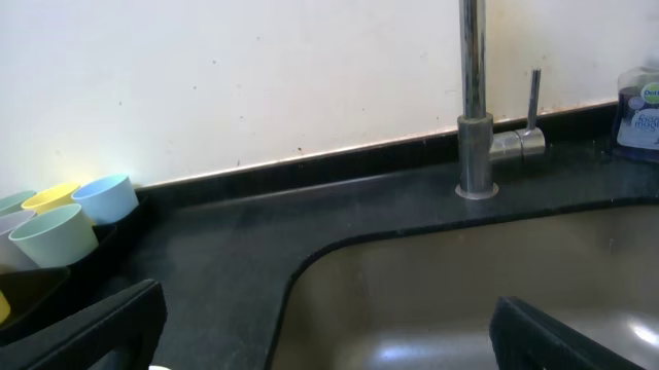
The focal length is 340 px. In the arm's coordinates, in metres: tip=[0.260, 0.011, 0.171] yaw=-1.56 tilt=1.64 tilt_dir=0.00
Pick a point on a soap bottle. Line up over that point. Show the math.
Soap bottle: pixel (638, 108)
Where the gripper would land: below the image
Offset right in the image ≈ 0.283 m
Offset up in the image ≈ 0.292 m
Image right, in the arm's axes = (cos(yaw), sin(yaw)) = (cos(-1.56), sin(-1.56)) = (0.011, -1.000)
Image up, in the arm's axes = (-sin(yaw), cos(yaw)) = (1.000, 0.011)
Move = offset right · image right + offset up · image up = 0.283 · (0.011, -1.000) + 0.292 · (1.000, 0.011) = (0.295, -0.280) m
New position = tip + move = (0.260, 0.011) + (0.295, -0.280) = (0.555, -0.269) m
Length of the move = √(0.295² + (-0.280)²) = 0.407 m
Lined up before moving (within 0.02 m)? 0.407 ≥ 0.02, so no
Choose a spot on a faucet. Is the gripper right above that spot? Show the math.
Faucet: pixel (474, 98)
Where the gripper would land: below the image
Offset right in the image ≈ 0.116 m
Offset up in the image ≈ 0.271 m
Image right, in the arm's axes = (cos(yaw), sin(yaw)) = (cos(-1.56), sin(-1.56)) = (0.011, -1.000)
Image up, in the arm's axes = (-sin(yaw), cos(yaw)) = (1.000, 0.011)
Move = offset right · image right + offset up · image up = 0.116 · (0.011, -1.000) + 0.271 · (1.000, 0.011) = (0.272, -0.113) m
New position = tip + move = (0.260, 0.011) + (0.272, -0.113) = (0.532, -0.102) m
Length of the move = √(0.272² + (-0.113)²) = 0.295 m
Lined up (within 0.02 m)? 0.295 ≥ 0.02, so no
